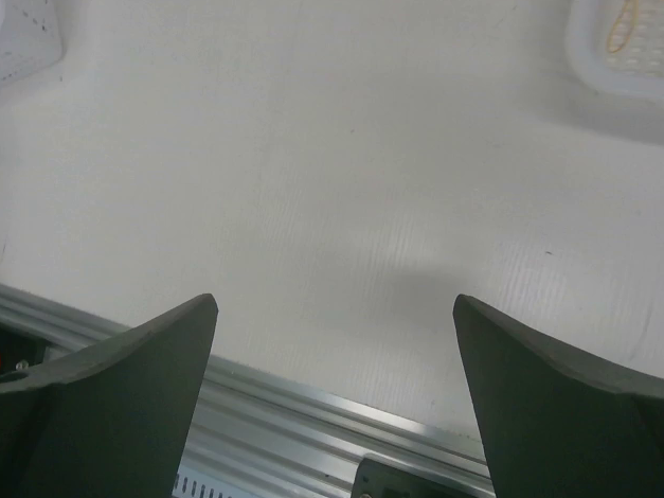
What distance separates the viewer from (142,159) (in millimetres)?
477

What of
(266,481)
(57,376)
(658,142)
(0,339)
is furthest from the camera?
(0,339)

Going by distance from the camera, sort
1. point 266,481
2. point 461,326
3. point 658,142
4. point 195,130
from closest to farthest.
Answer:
point 461,326 < point 658,142 < point 266,481 < point 195,130

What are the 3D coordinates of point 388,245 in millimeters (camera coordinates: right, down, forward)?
(54, -3, 397)

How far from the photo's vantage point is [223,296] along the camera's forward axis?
0.444 metres

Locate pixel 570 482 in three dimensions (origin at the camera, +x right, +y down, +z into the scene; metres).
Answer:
(0.045, 0.044, 0.076)

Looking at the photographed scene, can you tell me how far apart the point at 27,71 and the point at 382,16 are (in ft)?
1.478

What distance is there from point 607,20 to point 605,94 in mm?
61

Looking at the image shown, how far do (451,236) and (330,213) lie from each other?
0.119 meters

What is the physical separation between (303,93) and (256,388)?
309mm

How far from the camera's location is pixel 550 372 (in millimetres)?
82

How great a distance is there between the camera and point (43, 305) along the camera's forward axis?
513 millimetres

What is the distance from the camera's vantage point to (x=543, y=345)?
9.3cm

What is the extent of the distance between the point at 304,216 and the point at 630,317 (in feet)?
0.996

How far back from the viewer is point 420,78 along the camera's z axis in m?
0.394

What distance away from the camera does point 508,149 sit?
0.370 meters

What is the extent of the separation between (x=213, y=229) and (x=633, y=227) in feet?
1.301

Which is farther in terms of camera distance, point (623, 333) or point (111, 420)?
point (623, 333)

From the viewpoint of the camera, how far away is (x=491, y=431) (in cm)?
11.3

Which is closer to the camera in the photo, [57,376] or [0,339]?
[57,376]

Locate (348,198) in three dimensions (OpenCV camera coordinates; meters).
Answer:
(0.017, -0.049, 0.409)

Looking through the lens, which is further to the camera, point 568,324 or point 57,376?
point 568,324

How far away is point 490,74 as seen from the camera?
14.81 inches
